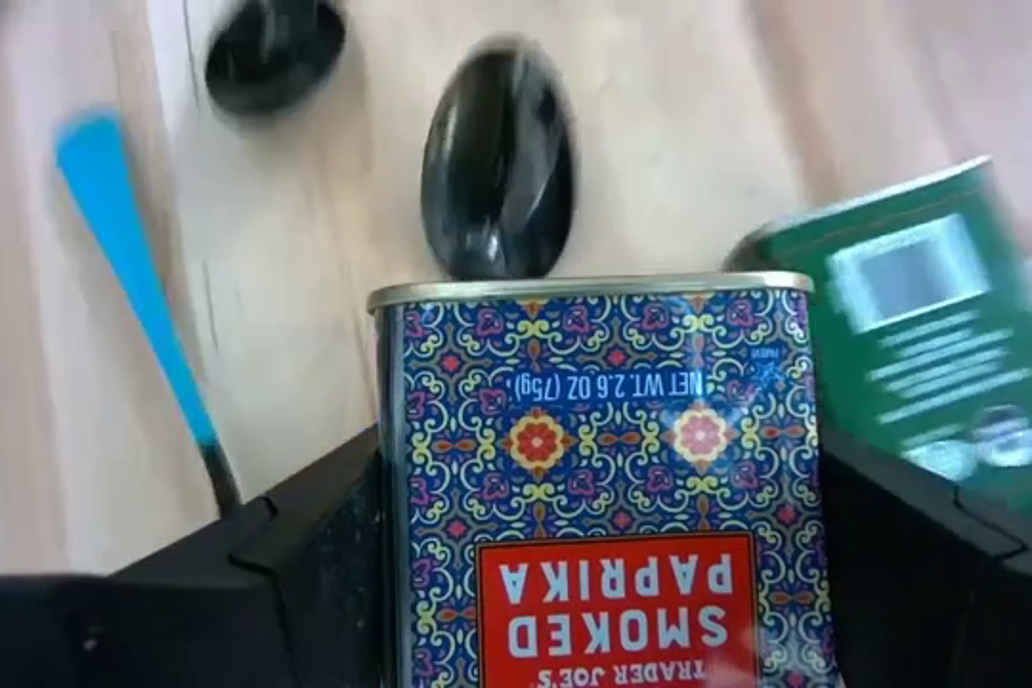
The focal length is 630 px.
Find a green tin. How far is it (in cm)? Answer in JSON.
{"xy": [931, 325], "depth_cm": 12.5}
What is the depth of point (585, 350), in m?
0.084
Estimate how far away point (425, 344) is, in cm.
8.4
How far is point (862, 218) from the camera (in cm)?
12.9
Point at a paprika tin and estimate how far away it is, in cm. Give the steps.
Position in the image: (597, 469)
Endpoints: (390, 492), (816, 479)
Apparent span = √((816 - 390)² + (492 - 479)²) = 426 px
Actual span ≈ 5.6 cm
Distance = focal length × actual span / apparent span = 630 × 5.6 / 426 = 8.3 cm
